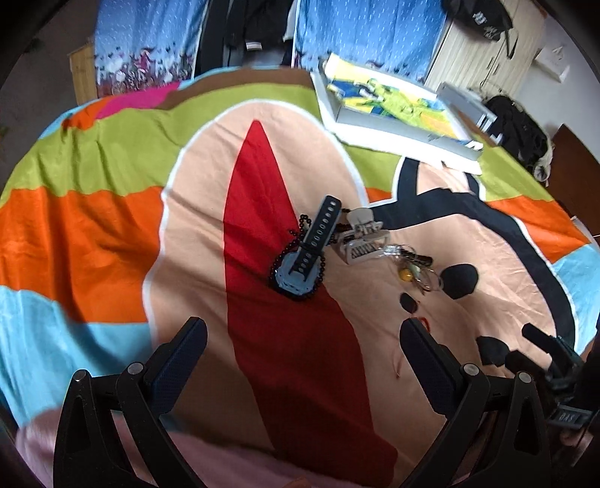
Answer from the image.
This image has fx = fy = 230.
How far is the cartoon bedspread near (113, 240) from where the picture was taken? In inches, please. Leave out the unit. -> 7.8
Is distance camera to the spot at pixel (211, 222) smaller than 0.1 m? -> Nope.
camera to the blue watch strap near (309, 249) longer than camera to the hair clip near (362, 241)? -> Nope.
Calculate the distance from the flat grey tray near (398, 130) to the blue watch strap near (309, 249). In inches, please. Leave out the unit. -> 11.0
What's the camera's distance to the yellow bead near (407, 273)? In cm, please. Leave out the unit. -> 28.4
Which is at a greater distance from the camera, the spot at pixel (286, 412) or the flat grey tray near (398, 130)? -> flat grey tray near (398, 130)
